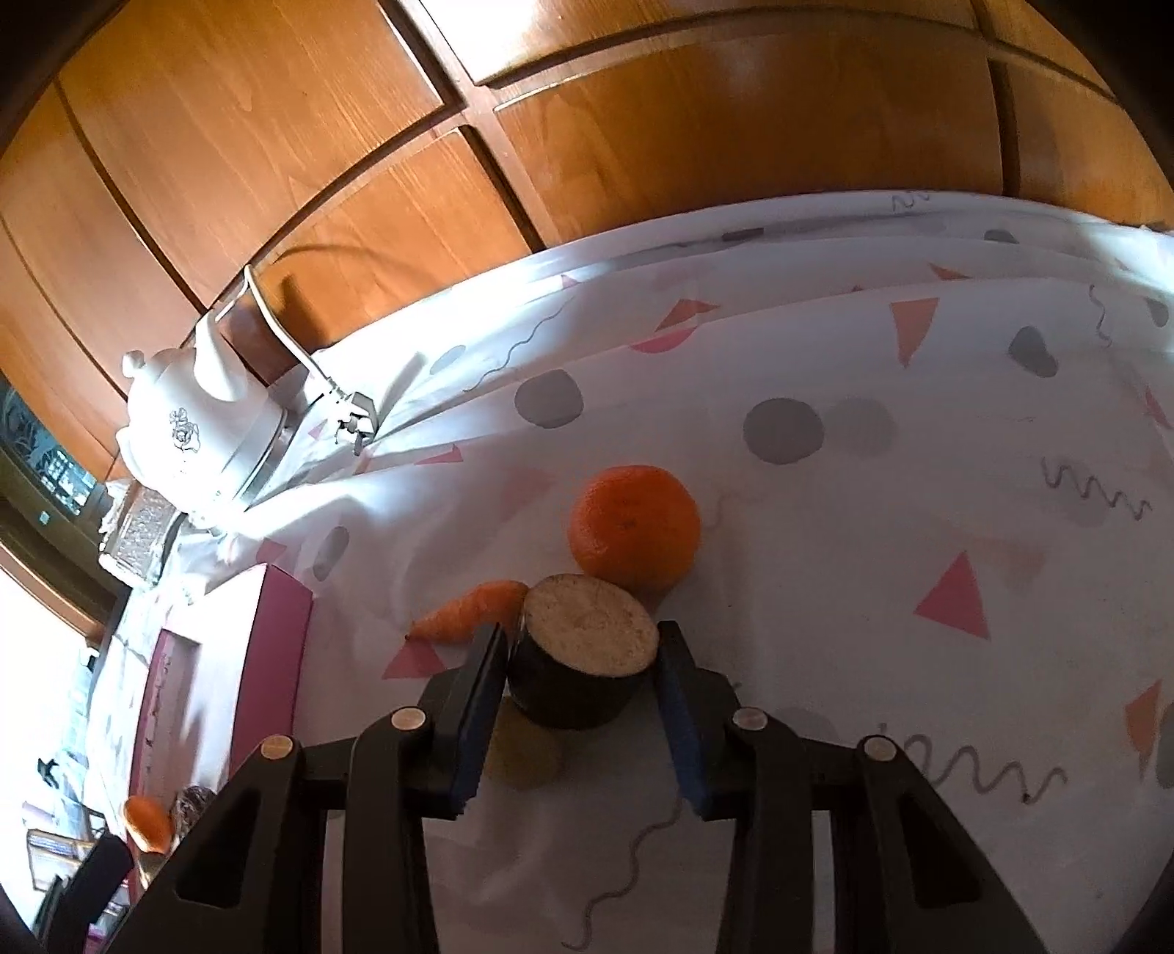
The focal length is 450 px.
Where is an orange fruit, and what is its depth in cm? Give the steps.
Pixel: (633, 534)
Opposite edges: (575, 502), (696, 550)
Size in pixels = √((696 - 575)² + (550 - 502)²) = 130 px
Real size ≈ 3.7 cm
Distance from the camera = focal length · real size / size in pixels = 450 · 3.7 / 130 = 12.8 cm
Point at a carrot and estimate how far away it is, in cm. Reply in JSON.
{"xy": [495, 601], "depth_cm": 13.7}
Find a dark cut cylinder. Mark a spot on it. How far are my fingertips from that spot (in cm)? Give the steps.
Where the fingertips would meet: at (580, 634), depth ≈ 12.9 cm
Dark cut cylinder: at (585, 650), depth ≈ 9.8 cm
Forward = object depth - fingertip depth = 9.8 - 12.9 = -3.1 cm
Right of the fingertips ≈ 0.1 cm
Down from the fingertips ≈ -0.5 cm
Distance = √(forward² + right² + down²) = √((-3.1)² + 0.1² + (-0.5)²) = 3.1 cm
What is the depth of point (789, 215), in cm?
22.0
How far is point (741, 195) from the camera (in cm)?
23.3
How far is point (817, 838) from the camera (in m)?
0.077
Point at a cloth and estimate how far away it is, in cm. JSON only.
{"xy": [910, 405], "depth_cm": 13.2}
